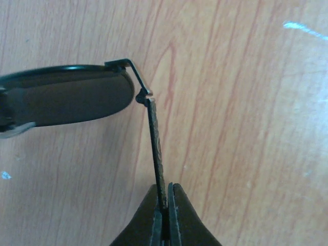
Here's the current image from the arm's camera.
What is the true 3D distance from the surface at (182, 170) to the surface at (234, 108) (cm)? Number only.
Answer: 4.0
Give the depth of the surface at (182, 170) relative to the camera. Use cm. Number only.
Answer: 10.3
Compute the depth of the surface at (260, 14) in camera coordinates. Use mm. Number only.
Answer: 89
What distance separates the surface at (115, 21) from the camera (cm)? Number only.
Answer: 10.5
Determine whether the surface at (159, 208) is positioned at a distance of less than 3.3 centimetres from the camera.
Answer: nope
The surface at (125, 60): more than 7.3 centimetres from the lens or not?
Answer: yep
